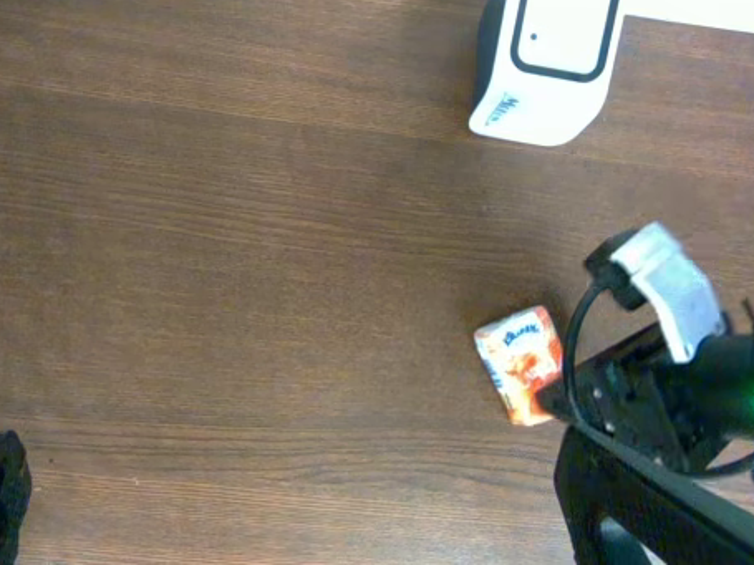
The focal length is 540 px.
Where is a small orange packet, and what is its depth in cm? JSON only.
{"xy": [517, 342], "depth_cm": 39.3}
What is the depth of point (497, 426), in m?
0.406
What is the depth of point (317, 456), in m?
0.389
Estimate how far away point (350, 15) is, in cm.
46.5
